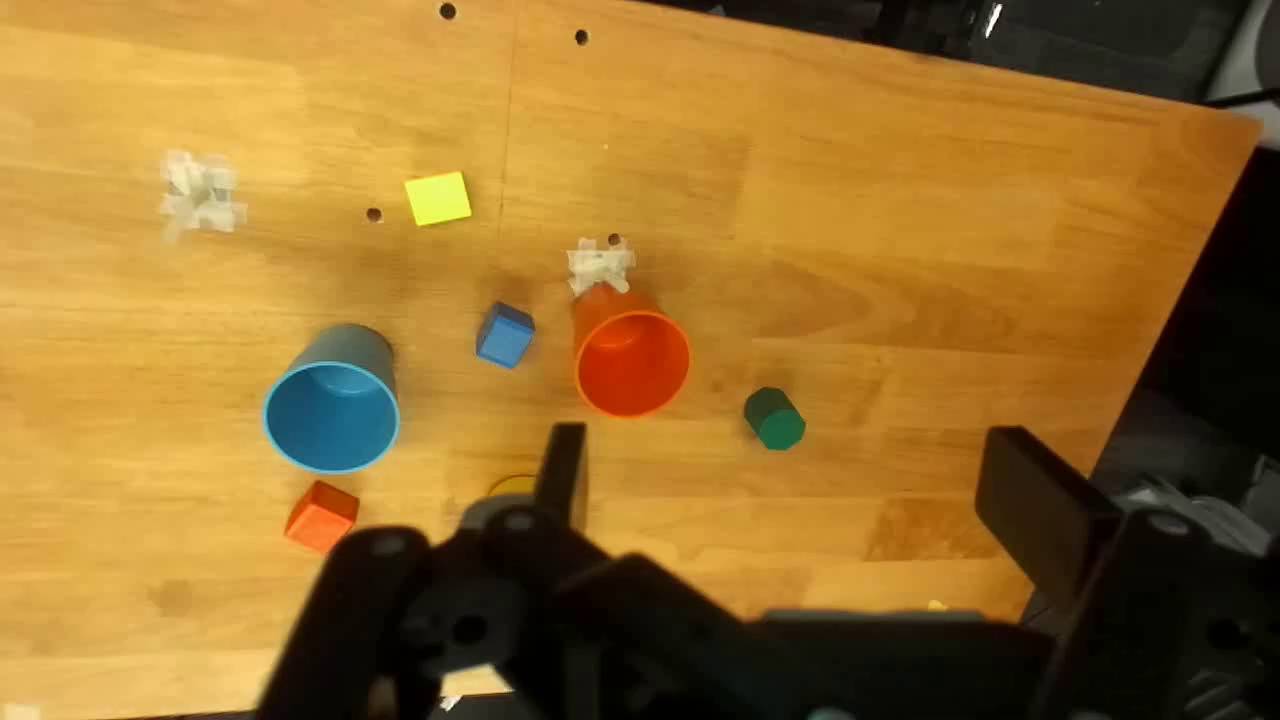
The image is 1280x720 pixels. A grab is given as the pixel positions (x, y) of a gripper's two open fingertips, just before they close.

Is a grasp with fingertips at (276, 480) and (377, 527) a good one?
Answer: Yes

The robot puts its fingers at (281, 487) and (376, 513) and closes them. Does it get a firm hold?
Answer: Yes

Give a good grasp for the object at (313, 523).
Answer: [[279, 502], [370, 517]]

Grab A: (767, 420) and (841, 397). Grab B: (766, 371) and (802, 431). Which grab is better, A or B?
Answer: B

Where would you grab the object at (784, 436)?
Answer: [[740, 432], [798, 392]]

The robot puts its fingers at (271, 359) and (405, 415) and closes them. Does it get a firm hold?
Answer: Yes

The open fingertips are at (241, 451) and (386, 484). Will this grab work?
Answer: No

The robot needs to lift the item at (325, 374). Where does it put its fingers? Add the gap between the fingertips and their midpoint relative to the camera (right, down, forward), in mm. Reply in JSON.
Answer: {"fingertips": [[264, 373], [411, 411]], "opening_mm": 90, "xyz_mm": [-193, 18, 467]}

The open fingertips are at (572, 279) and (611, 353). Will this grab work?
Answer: Yes

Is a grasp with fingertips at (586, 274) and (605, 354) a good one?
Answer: Yes

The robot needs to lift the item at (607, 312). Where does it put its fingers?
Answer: [[558, 301], [637, 329]]

